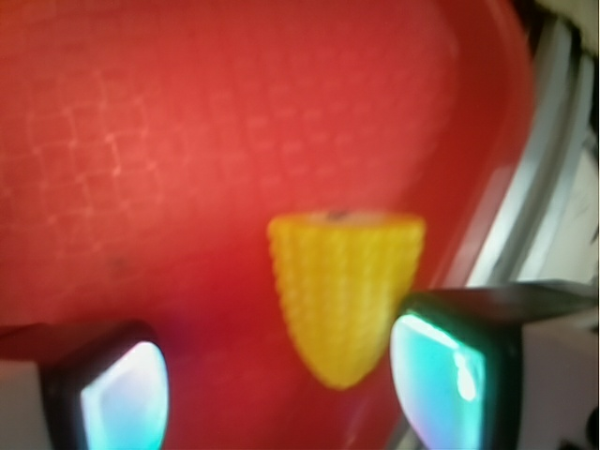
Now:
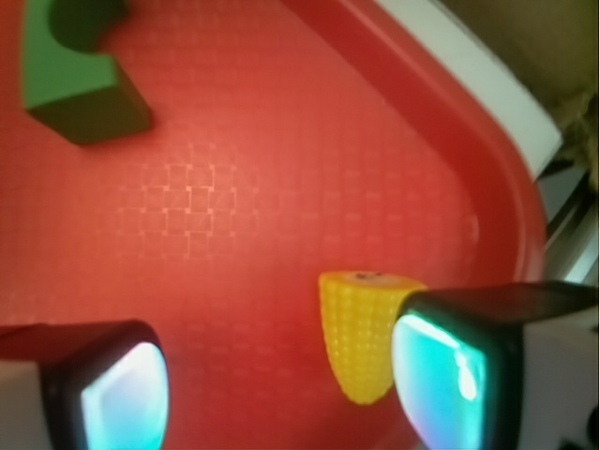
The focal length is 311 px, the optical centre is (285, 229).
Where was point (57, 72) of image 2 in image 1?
out of view
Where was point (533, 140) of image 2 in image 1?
out of view
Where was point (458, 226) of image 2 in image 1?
[437, 46]
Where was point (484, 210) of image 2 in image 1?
[461, 23]
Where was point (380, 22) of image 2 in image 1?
out of view
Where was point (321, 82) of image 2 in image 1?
out of view
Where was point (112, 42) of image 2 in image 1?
out of view
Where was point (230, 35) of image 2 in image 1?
out of view
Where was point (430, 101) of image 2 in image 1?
out of view
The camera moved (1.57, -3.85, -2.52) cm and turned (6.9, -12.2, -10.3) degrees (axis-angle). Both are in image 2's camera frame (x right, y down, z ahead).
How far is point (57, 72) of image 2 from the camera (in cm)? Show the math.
In image 1: out of view, so can't triangulate
Depth ≈ 8.7 cm
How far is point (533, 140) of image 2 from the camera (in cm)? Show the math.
In image 1: out of view, so can't triangulate
Depth ≈ 12.9 cm
